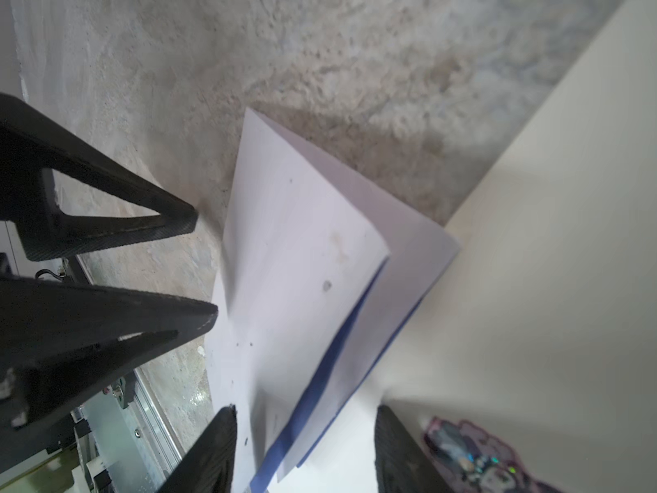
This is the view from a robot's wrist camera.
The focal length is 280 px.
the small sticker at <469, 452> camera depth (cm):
8
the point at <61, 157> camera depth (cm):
10
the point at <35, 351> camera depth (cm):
6
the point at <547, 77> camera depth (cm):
6
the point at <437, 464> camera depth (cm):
8
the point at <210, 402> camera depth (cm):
17
